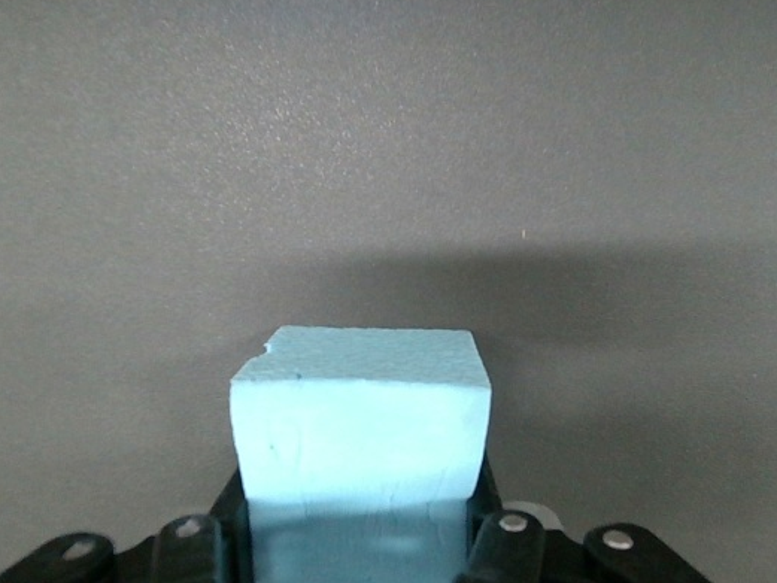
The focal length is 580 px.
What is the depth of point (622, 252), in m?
0.176
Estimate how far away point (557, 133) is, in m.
0.172
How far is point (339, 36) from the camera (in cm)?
17.0
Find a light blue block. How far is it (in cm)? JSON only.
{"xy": [361, 424], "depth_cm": 12.5}
